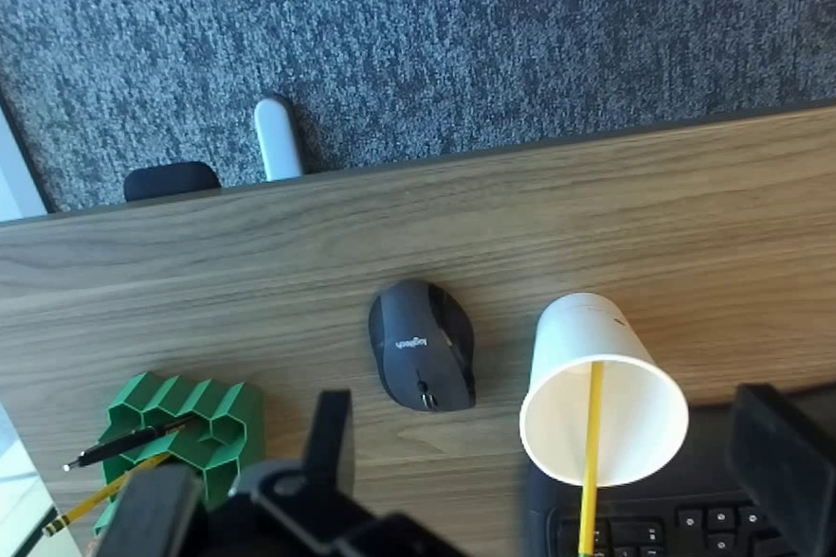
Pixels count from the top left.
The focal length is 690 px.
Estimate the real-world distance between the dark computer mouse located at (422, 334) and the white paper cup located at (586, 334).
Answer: Roughly 108 mm in a straight line.
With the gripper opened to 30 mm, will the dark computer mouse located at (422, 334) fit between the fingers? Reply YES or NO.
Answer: NO
